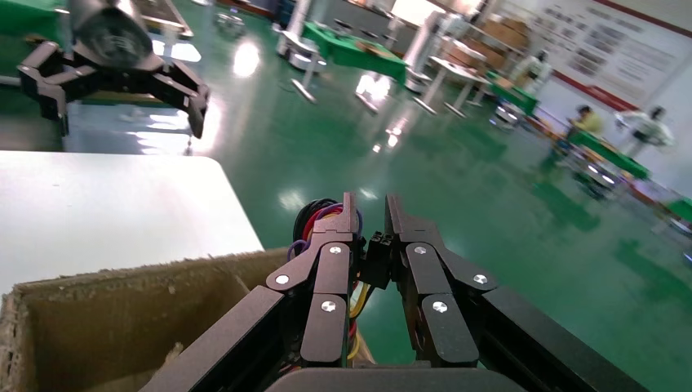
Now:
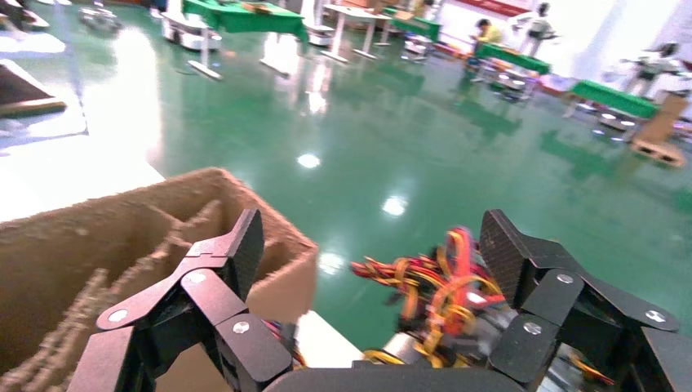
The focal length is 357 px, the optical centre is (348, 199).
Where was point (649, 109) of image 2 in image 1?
out of view
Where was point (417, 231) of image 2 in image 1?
hidden
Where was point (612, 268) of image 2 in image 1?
out of view
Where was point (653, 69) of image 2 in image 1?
out of view
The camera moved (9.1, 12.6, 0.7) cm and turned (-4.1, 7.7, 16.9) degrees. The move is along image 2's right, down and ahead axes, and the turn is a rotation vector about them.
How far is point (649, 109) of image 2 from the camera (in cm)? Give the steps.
In image 1: out of view, so can't triangulate
Estimated depth ≈ 433.2 cm
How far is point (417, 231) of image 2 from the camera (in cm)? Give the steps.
In image 1: hidden, so can't triangulate
Estimated depth ≈ 211.3 cm
